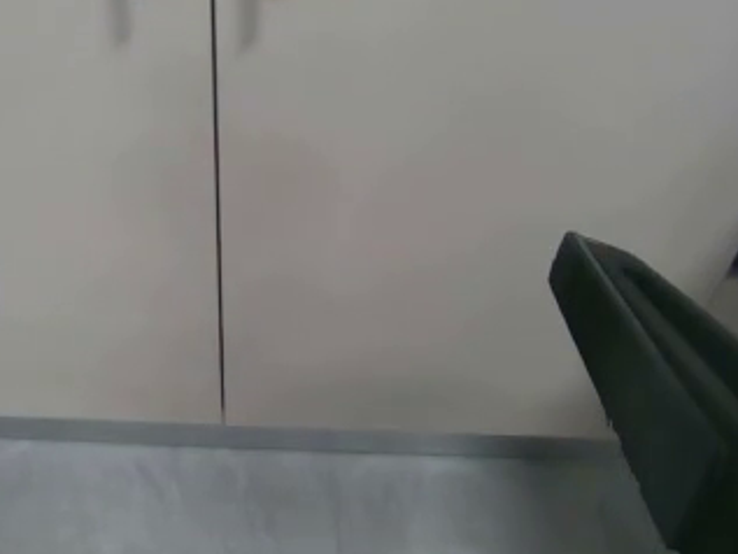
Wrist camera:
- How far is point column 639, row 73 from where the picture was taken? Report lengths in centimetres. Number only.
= 53.5
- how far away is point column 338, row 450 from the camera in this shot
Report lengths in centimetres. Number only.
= 89.6
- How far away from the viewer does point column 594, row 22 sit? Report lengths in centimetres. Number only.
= 50.7
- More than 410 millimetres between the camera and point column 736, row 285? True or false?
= True.
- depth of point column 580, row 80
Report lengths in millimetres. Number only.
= 534
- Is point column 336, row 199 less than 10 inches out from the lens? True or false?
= False.
